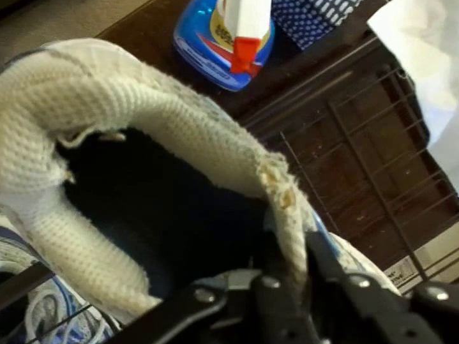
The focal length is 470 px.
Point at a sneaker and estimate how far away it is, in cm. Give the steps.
Location: (134, 183)
Opposite edges: (70, 284), (210, 100)
Size in pixels = √((210 - 70)² + (284 - 100)²) = 231 px
Actual size ≈ 7.4 cm
Distance = focal length · actual size / size in pixels = 470 · 7.4 / 231 = 15.1 cm
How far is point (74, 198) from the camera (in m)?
0.157
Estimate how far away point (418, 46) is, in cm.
30.6
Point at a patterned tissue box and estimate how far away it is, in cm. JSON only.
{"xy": [309, 7], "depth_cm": 50.5}
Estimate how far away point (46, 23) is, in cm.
132.0
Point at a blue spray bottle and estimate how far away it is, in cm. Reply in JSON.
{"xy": [216, 43], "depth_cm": 46.9}
